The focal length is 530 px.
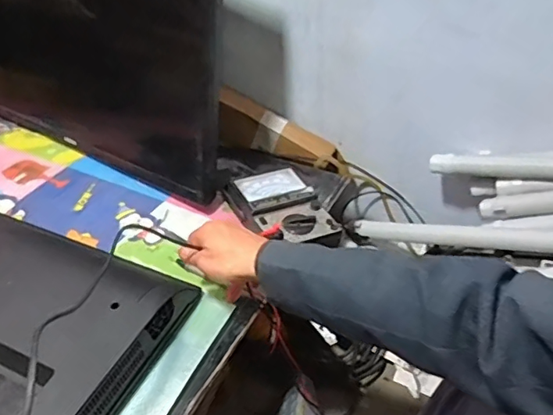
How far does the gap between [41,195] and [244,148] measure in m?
0.360

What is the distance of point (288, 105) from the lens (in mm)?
984

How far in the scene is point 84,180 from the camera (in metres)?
0.909

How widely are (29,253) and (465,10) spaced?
69.8 cm

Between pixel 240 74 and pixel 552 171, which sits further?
pixel 240 74

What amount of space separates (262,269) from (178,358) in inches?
7.45

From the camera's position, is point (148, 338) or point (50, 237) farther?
point (50, 237)

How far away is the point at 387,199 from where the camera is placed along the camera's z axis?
1.004 metres

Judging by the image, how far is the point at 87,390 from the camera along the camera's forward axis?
1.846 feet

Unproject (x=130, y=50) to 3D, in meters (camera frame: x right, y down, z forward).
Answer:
(-0.414, -0.439, 1.514)

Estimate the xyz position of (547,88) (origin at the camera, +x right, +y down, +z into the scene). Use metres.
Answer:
(0.428, -0.185, 0.880)

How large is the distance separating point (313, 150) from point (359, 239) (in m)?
0.181

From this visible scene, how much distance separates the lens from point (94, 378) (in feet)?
1.876

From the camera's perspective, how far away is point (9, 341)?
580 millimetres

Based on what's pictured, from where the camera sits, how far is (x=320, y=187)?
0.909 meters

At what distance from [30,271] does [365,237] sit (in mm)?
556

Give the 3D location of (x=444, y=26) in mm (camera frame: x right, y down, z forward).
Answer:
(240, -259, 798)

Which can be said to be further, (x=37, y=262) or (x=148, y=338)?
(x=37, y=262)

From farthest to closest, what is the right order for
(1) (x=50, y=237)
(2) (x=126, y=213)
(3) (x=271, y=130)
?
1. (3) (x=271, y=130)
2. (2) (x=126, y=213)
3. (1) (x=50, y=237)

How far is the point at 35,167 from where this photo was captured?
3.107 feet

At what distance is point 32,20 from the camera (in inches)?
50.94

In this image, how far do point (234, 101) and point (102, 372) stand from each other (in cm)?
52.2

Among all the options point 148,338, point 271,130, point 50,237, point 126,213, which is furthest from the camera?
point 271,130
